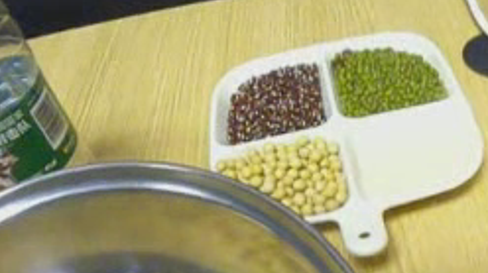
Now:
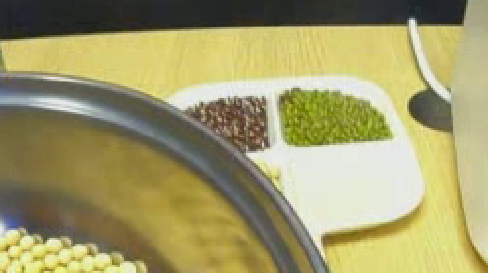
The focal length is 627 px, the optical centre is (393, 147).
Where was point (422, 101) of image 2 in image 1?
[475, 47]
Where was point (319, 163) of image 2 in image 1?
[376, 133]
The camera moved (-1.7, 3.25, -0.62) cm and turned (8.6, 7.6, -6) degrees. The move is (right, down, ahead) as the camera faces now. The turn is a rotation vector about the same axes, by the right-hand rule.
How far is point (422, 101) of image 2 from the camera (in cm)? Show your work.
Same point in image 1: (475, 47)
Lens distortion: too large to triangulate
Estimated depth ≈ 46.3 cm
